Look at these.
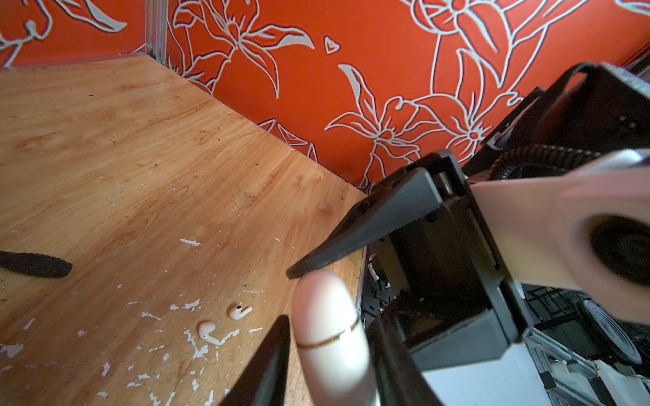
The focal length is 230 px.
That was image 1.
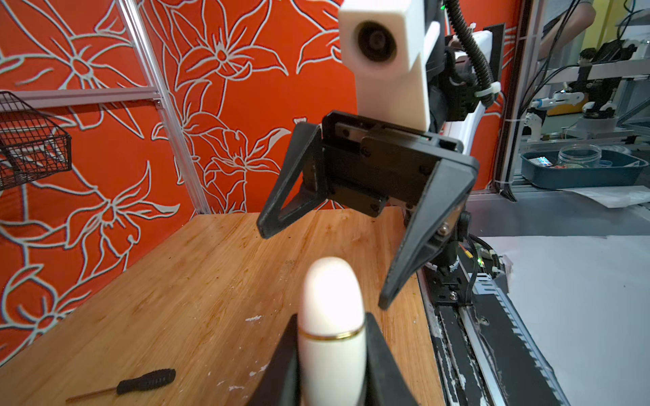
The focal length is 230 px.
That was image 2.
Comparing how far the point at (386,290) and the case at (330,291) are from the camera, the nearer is the case at (330,291).
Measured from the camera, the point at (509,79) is 0.58 metres away.
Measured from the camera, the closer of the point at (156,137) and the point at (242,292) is the point at (242,292).
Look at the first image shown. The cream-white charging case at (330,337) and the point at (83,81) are 0.66 metres apart.
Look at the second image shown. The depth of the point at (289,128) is 0.72 metres.
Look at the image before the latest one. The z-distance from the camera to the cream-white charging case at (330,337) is 0.06 metres.
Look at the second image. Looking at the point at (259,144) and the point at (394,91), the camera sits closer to the point at (394,91).
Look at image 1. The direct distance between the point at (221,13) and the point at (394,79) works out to 0.47 metres.
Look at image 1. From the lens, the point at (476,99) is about 0.56 metres away.
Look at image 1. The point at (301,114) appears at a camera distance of 0.68 metres.
